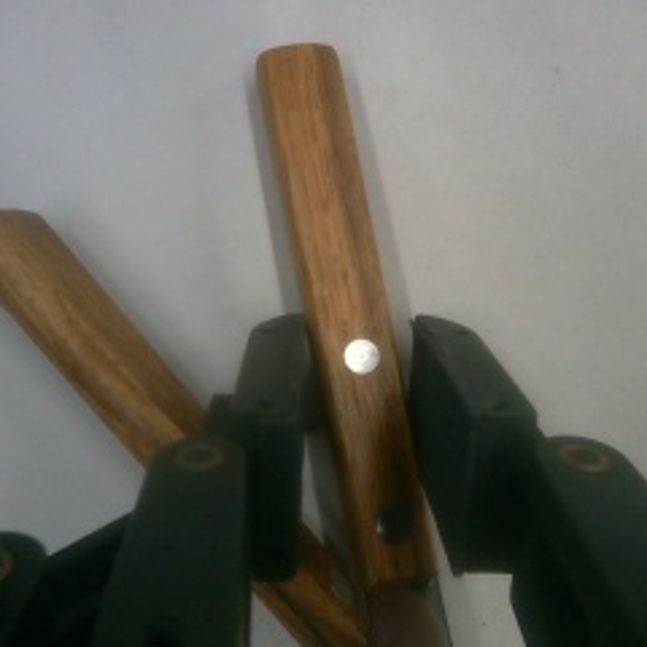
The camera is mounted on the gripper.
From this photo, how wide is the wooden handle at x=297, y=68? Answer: Something like 1.2 cm.
